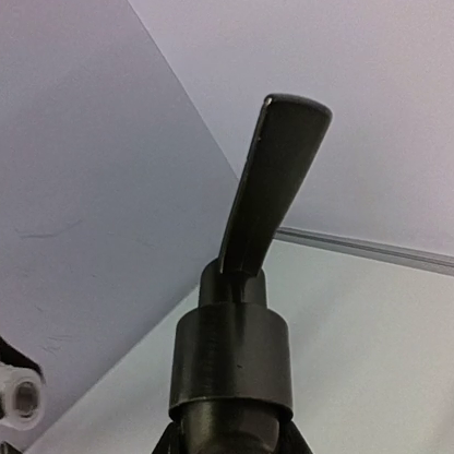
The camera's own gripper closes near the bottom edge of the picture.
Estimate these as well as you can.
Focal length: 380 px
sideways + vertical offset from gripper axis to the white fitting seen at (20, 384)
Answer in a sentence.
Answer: It's 12.3 cm to the left and 6.5 cm down in the gripper's frame.
